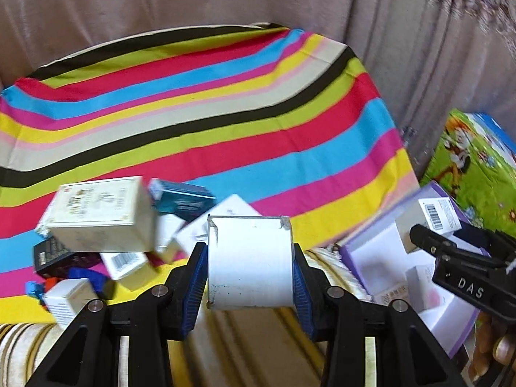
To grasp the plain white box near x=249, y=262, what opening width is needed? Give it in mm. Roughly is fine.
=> 40
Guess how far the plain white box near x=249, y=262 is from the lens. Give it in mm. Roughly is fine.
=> 103
